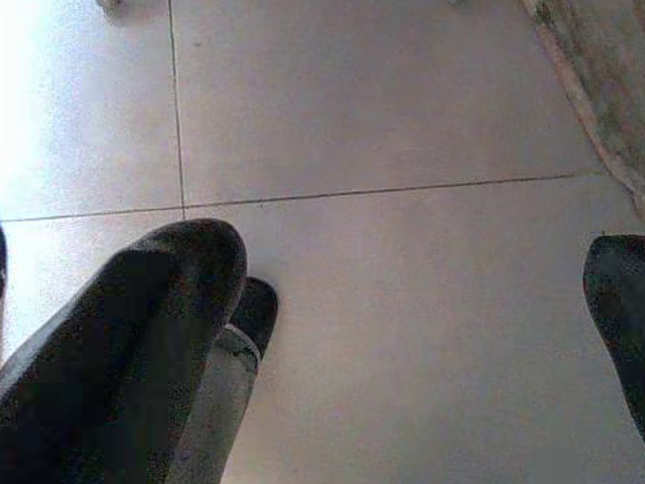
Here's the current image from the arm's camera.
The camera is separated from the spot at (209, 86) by 62.3 cm.
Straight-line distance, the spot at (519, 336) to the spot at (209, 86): 45.5 cm.
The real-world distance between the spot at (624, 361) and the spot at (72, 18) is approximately 69.0 cm.
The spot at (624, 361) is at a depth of 8.7 cm.
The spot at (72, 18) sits 62.5 cm from the camera.
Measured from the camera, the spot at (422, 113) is 62.9 cm away.
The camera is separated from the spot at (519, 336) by 62.1 cm.
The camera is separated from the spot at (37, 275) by 61.8 cm.
